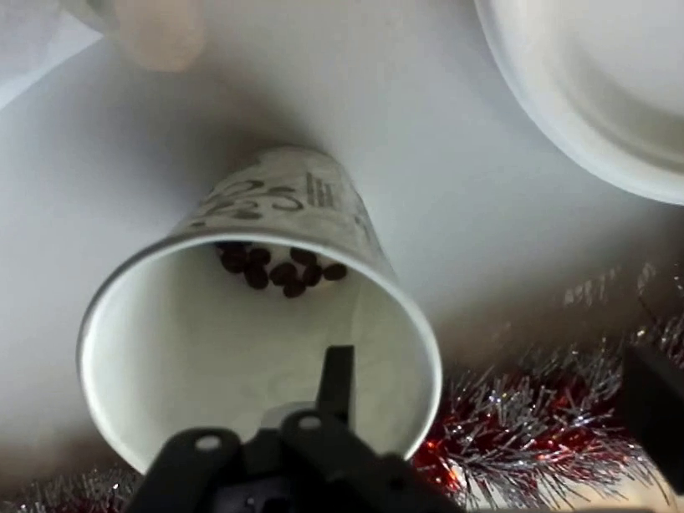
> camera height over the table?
It's 238 millimeters up.
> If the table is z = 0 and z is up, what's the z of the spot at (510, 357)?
Its height is 0 millimeters.
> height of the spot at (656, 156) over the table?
Its height is 16 millimeters.
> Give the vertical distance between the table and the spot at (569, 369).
It's 17 millimeters up.
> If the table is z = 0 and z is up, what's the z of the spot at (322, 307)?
It's 30 millimeters up.
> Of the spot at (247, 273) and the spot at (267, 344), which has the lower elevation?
The spot at (247, 273) is lower.
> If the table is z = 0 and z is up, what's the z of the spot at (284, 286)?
It's 19 millimeters up.
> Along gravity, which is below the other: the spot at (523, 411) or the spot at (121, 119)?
The spot at (121, 119) is lower.
